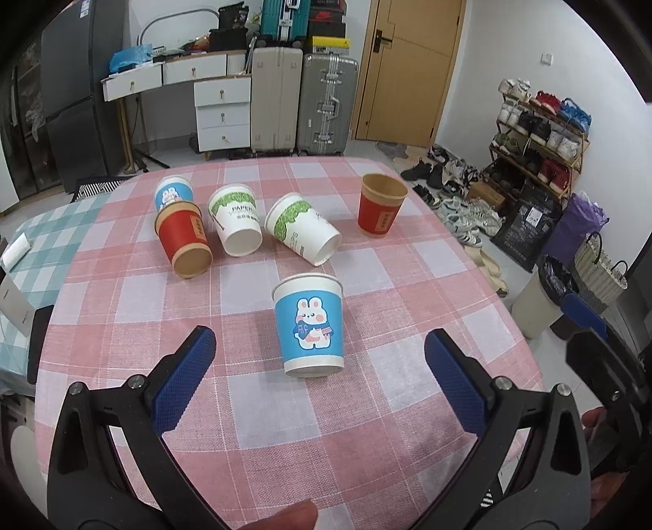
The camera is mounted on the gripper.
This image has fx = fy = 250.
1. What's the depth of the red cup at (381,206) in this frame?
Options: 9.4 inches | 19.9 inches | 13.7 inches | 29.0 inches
13.7 inches
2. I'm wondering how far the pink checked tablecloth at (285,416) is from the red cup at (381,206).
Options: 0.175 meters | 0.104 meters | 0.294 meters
0.294 meters
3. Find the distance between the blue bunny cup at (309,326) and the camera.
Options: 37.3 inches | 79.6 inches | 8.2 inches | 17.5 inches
8.2 inches
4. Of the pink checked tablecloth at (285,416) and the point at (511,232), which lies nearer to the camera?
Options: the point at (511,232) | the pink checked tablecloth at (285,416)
the pink checked tablecloth at (285,416)
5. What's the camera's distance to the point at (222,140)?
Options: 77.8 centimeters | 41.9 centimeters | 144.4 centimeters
144.4 centimeters
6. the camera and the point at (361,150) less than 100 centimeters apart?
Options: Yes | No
No
